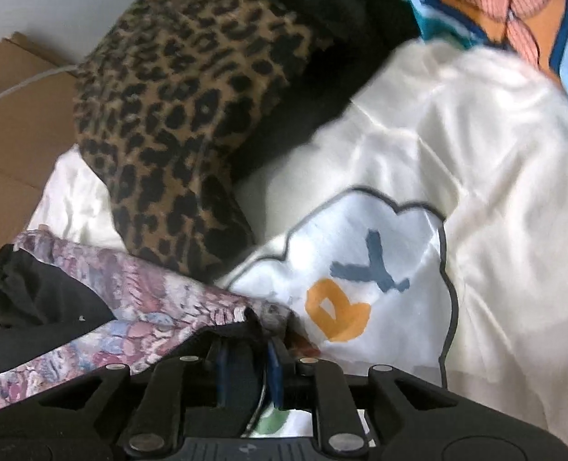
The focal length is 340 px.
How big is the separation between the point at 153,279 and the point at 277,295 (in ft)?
0.288

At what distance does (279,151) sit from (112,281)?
0.161 metres

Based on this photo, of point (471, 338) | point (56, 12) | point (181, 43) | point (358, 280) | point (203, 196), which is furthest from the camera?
point (56, 12)

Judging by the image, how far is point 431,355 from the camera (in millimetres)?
137

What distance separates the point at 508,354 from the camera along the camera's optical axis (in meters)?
0.126

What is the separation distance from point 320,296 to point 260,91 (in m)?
0.124

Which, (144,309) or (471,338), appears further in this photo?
(144,309)

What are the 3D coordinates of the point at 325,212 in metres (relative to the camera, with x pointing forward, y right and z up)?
(0.185, 0.023, 0.010)

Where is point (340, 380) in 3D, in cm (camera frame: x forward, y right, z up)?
(8.2, 1.5, -3.9)

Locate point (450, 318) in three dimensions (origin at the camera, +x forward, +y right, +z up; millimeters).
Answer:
(147, 81, -40)

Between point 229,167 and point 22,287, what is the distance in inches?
13.37

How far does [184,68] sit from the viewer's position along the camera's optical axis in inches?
8.51

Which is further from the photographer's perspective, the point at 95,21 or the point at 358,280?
the point at 95,21

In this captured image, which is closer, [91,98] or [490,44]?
[490,44]

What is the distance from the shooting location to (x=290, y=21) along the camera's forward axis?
20.0 cm

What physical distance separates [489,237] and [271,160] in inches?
5.69

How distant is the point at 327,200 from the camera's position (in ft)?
0.641

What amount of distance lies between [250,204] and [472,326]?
154mm

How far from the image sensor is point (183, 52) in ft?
0.738

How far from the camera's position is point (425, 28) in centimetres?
20.0

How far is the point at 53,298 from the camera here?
0.306 meters

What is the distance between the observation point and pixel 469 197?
0.163m

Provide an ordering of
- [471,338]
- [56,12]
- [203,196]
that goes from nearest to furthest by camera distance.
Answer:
1. [471,338]
2. [203,196]
3. [56,12]
